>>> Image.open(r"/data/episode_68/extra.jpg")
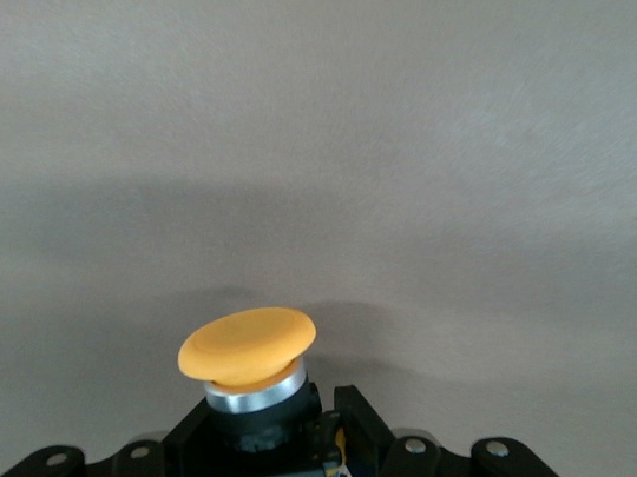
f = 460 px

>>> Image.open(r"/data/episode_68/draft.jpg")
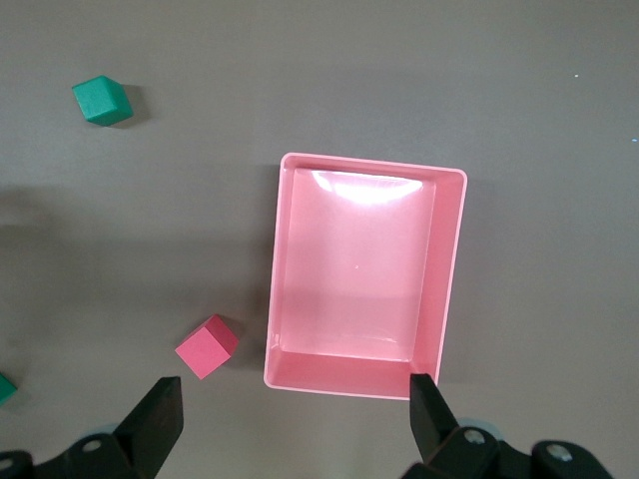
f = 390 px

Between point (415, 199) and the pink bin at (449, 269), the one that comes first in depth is the pink bin at (449, 269).
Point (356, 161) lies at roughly 48.9 cm from the camera.
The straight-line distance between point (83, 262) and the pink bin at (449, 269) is 55.9 cm.
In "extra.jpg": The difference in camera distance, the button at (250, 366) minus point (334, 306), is -5.7 cm.
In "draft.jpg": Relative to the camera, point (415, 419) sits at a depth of 13.8 cm.
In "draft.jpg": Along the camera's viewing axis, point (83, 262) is 61.1 cm out.
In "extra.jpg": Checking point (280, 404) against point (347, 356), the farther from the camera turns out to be point (347, 356).
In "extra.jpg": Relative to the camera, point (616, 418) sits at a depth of 18.0 cm.
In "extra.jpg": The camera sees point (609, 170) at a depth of 16.9 cm.
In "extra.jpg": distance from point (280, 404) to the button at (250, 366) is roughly 1.4 cm
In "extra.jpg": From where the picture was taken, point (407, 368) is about 18.6 cm away.
